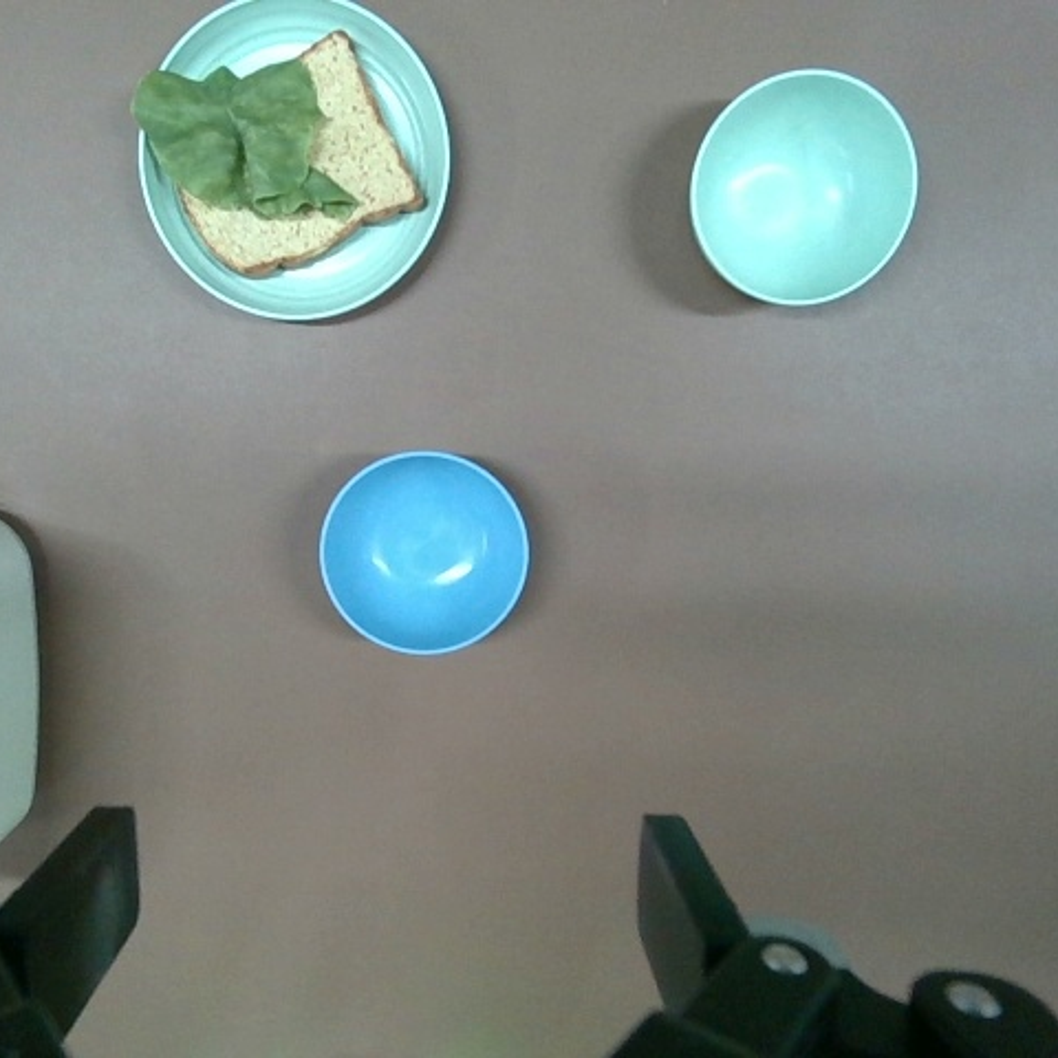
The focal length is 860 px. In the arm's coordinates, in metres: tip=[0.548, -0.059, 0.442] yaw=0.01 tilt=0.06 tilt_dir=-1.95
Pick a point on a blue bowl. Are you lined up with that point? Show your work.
Blue bowl: at (424, 541)
Spot straight below the gripper: (443, 537)
Offset right in the image ≈ -0.013 m
Offset up in the image ≈ -0.002 m
Image right, in the arm's axes = (cos(yaw), sin(yaw)) = (cos(0.01), sin(0.01)) = (1.000, 0.010)
Image up, in the arm's axes = (-sin(yaw), cos(yaw)) = (-0.010, 1.000)
Move = offset right * image right + offset up * image up = -0.013 * (1.000, 0.010) + (-0.002) * (-0.010, 1.000) = (-0.013, -0.002) m
Target = tip + move = (0.548, -0.059) + (-0.013, -0.002) = (0.535, -0.061) m
Distance to move = sqrt((-0.013)^2 + (-0.002)^2) = 0.013 m
Lined up (within 0.02 m)? 0.013 < 0.02, so yes
